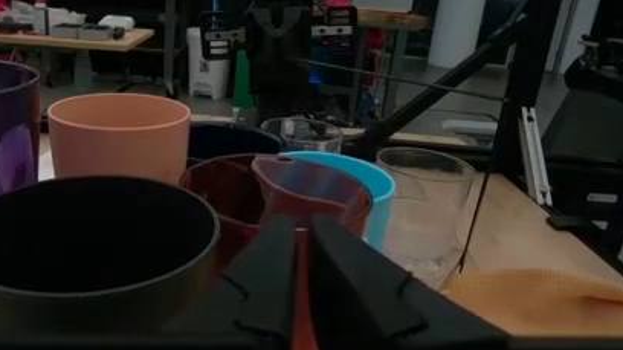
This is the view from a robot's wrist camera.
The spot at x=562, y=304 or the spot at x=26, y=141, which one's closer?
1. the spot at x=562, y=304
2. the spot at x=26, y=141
2
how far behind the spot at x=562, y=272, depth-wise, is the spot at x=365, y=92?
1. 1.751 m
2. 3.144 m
2
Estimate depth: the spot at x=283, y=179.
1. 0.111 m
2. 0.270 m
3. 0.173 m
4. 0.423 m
2
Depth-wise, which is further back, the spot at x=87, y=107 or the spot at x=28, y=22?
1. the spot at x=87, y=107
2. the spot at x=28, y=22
2
